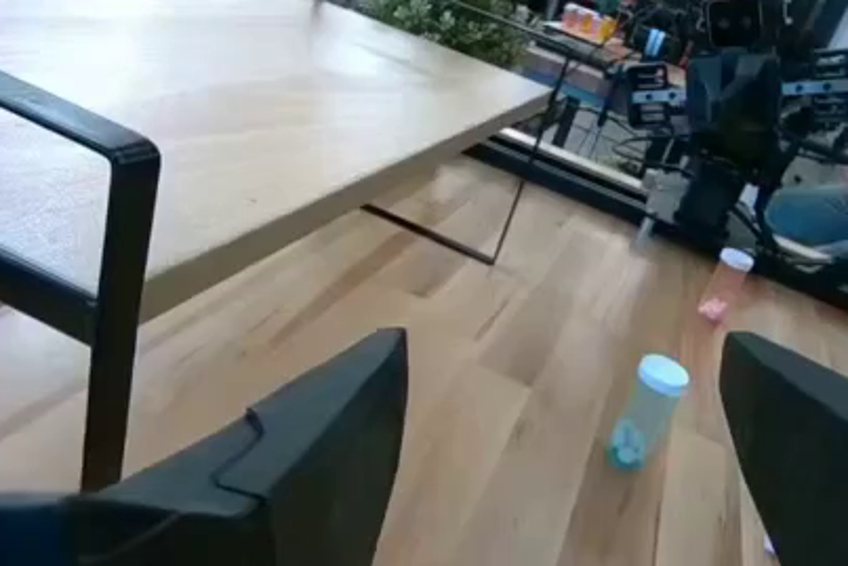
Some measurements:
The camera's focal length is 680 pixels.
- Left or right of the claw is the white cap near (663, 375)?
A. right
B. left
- A
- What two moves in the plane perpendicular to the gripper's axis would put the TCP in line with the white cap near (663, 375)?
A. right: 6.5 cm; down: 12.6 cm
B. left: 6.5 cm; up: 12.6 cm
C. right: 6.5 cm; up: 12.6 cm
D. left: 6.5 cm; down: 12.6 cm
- A
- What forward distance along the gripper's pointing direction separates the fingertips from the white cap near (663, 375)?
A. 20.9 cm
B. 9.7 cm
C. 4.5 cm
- A
